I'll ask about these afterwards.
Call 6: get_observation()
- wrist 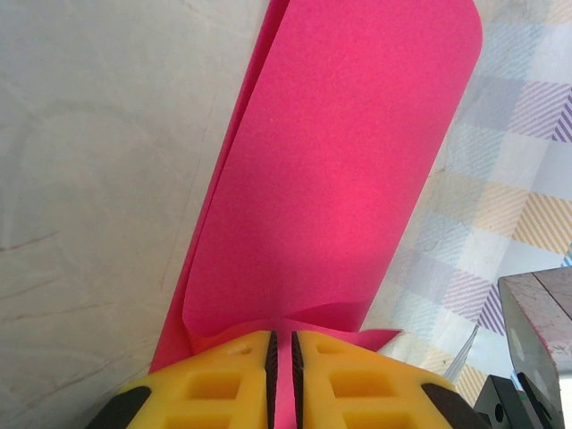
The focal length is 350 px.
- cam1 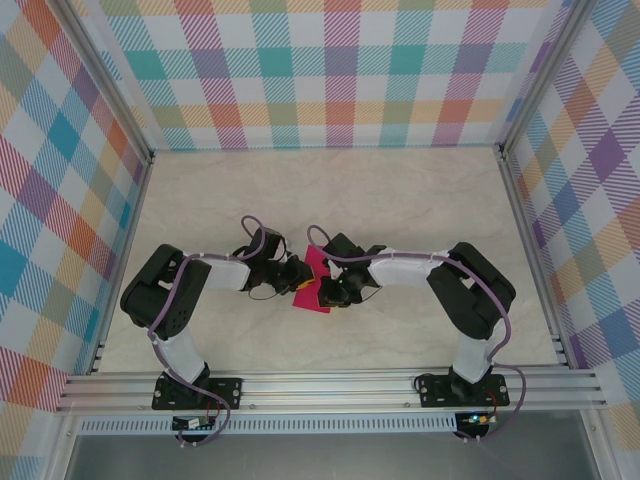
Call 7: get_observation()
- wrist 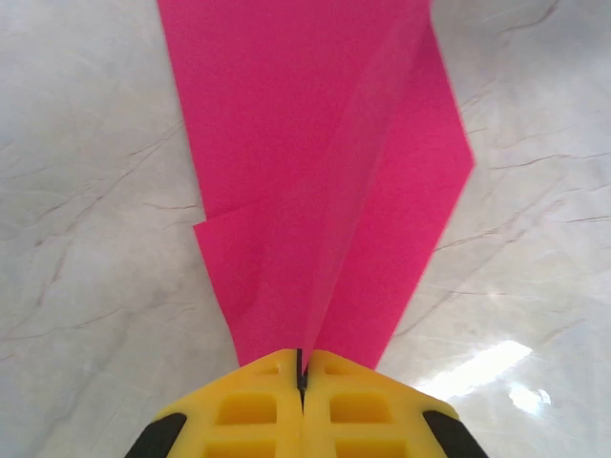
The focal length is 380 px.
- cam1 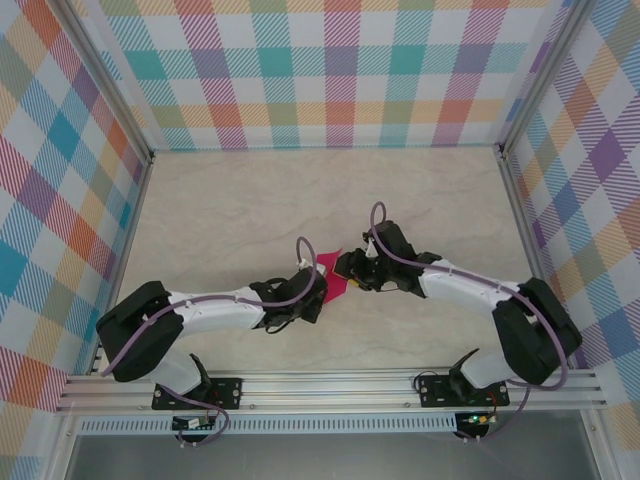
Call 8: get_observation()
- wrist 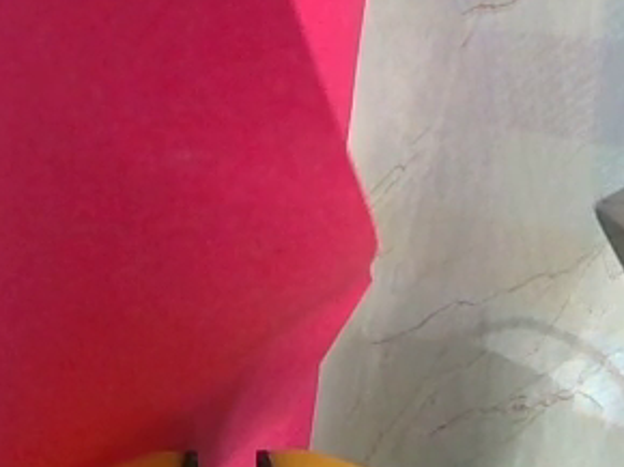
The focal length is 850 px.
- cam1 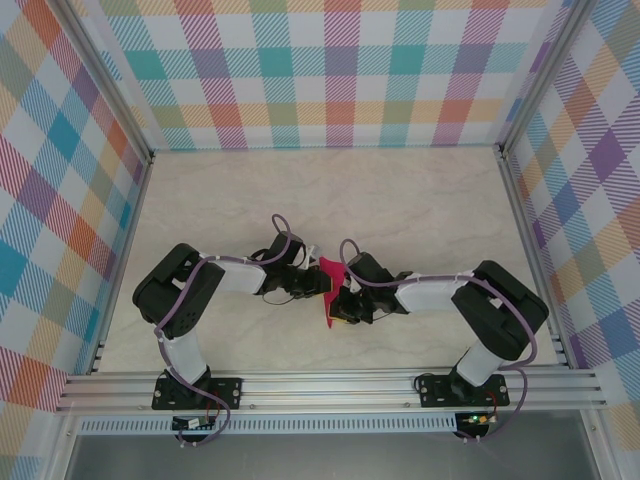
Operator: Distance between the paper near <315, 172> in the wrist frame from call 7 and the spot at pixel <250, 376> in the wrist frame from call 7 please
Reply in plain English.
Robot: roughly 72 mm
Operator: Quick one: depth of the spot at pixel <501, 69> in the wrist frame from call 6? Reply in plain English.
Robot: About 184 mm.
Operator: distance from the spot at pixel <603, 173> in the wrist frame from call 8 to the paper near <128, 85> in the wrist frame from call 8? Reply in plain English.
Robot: Looks like 154 mm.
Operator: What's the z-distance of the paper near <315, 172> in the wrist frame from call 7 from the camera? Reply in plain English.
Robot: Its depth is about 126 mm.
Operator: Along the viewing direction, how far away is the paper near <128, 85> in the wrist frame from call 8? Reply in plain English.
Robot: Looks like 77 mm.
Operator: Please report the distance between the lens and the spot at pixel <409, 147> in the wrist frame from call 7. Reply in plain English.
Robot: It's about 130 mm away.
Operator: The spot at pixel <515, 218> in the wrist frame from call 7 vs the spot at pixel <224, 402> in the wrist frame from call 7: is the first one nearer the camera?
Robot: Nope
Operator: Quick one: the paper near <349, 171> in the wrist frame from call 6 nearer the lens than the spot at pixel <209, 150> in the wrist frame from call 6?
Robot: Nope
